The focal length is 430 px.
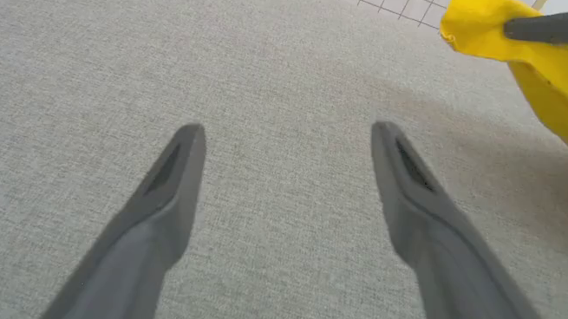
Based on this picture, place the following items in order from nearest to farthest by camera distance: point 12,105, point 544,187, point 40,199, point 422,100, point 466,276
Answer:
1. point 466,276
2. point 40,199
3. point 12,105
4. point 544,187
5. point 422,100

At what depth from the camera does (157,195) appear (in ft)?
0.280

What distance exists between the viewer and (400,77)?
33.2 centimetres

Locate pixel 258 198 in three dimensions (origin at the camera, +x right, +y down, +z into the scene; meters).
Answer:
(-0.013, 0.019, 0.216)

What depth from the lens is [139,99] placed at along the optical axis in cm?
23.6

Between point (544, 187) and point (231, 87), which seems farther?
point (544, 187)

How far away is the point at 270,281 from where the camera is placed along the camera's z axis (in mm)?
191

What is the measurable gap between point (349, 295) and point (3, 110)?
193 mm

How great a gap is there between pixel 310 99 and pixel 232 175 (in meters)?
0.087

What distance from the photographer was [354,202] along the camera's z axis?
9.09 inches

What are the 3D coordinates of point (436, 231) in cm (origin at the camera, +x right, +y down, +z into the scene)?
(2.7, 1.2, 7.6)

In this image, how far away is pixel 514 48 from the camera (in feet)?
0.789

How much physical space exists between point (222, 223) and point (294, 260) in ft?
0.123

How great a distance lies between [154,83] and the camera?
248 millimetres

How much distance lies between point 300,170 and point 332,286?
0.211 feet

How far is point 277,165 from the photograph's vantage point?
0.764ft

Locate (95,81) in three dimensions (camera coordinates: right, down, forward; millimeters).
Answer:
(-109, -45, 237)

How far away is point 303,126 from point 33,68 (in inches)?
6.36

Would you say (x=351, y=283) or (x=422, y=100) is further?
(x=422, y=100)

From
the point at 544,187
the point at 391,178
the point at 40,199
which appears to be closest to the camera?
the point at 391,178

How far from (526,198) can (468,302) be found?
0.799ft

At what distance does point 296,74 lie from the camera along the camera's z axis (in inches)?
11.52

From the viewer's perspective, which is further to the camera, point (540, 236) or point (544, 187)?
point (544, 187)
